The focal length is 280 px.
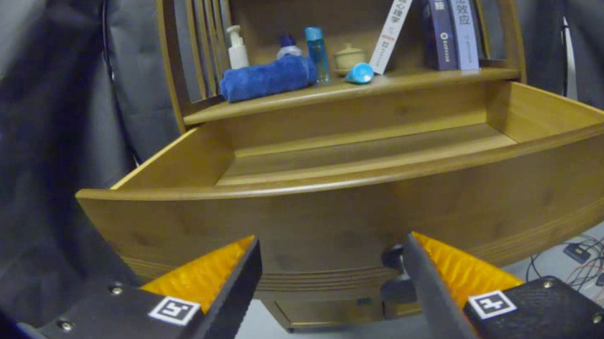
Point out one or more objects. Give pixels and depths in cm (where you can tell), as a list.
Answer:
- white pump bottle (236,47): 55.5 cm
- rolled blue towel (269,78): 43.6 cm
- blue bottle (315,53)
- dark knob (392,258)
- wooden drawer (360,206): 14.7 cm
- countertop (429,78): 36.3 cm

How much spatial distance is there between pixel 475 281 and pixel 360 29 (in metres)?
0.683

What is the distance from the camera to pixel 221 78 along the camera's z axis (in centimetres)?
53.0

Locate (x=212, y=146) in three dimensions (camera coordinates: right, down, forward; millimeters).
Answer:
(-143, -39, 425)

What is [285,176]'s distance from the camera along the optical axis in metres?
0.410

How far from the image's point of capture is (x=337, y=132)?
47.7 centimetres

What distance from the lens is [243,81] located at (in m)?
0.425

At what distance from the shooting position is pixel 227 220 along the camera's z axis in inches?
6.40

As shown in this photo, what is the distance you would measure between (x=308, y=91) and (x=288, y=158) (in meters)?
0.139

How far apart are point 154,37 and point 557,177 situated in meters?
0.883

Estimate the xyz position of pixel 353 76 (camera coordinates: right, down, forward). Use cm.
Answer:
(7.2, -15.1, 36.7)

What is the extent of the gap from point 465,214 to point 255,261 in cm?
12.6

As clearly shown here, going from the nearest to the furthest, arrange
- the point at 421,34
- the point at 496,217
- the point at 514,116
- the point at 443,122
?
the point at 496,217 → the point at 514,116 → the point at 443,122 → the point at 421,34

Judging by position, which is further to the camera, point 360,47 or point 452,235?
point 360,47

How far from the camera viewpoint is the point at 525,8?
536mm

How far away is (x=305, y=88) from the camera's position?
458mm

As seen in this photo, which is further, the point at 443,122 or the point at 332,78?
the point at 332,78

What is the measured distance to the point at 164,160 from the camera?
0.290 m
